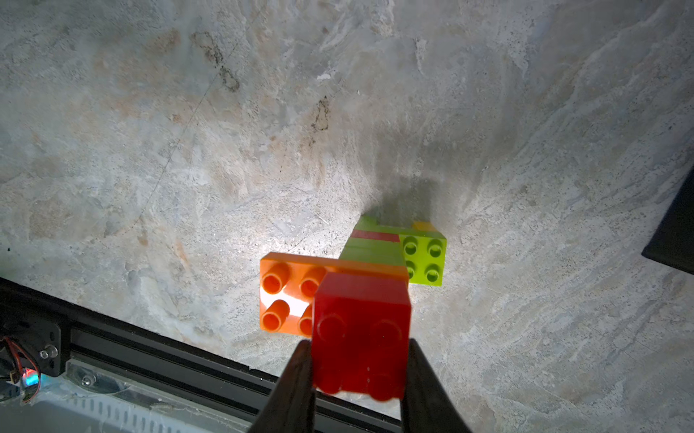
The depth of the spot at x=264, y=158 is nine inches.
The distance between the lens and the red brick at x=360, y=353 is three inches.
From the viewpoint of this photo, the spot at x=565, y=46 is eight inches away.
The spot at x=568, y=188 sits eight inches from the camera.
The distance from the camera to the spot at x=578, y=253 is nine inches.
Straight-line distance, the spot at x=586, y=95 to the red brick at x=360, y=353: ten inches.
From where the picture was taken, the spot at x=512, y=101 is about eight inches away.
